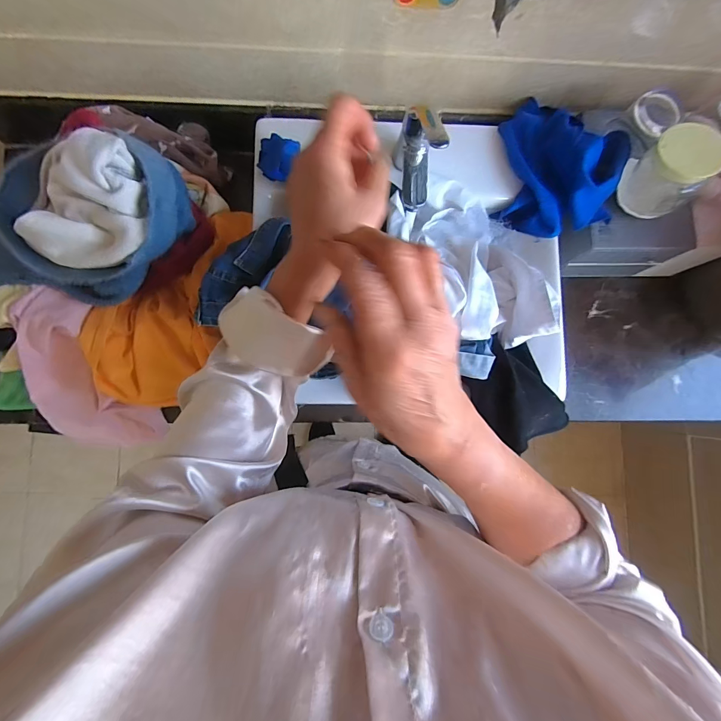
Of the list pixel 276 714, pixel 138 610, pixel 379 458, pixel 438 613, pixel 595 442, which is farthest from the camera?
pixel 595 442

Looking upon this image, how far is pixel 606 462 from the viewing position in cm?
132.9

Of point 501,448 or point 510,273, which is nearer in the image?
point 501,448

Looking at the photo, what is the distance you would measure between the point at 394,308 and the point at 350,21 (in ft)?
1.523

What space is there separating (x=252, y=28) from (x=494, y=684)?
67.1 centimetres

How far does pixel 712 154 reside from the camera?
44.1 cm

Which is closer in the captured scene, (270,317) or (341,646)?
(341,646)

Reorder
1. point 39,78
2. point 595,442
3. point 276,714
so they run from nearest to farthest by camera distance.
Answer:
point 276,714, point 39,78, point 595,442

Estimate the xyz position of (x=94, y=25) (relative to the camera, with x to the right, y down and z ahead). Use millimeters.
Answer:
(-331, -416, 444)

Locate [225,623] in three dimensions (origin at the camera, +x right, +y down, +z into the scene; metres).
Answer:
(-0.066, 0.130, 0.176)

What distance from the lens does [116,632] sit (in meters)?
0.158

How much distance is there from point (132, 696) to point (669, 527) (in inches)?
57.84

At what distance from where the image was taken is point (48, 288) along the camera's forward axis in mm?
524

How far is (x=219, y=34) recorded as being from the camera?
1.500 ft

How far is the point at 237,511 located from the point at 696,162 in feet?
2.133

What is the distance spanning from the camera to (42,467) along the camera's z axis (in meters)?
1.239

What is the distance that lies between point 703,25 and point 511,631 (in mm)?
746

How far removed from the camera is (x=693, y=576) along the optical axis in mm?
1013

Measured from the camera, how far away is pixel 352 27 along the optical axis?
451mm

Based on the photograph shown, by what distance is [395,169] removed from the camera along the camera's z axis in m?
0.522

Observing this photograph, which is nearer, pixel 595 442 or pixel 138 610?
pixel 138 610

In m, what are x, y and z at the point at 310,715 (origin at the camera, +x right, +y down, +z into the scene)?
(-0.021, 0.147, 0.148)

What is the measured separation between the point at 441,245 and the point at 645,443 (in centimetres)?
115.5
